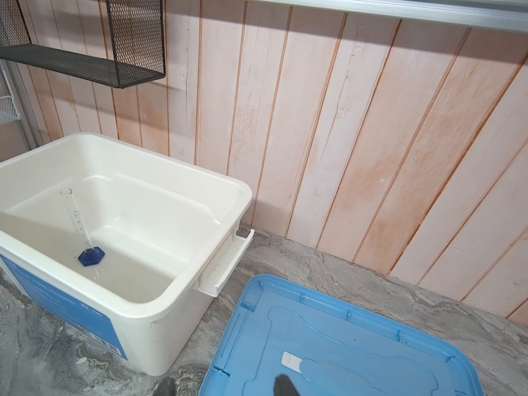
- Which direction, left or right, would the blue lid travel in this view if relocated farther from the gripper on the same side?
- Right.
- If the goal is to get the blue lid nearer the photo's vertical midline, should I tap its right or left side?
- Right.
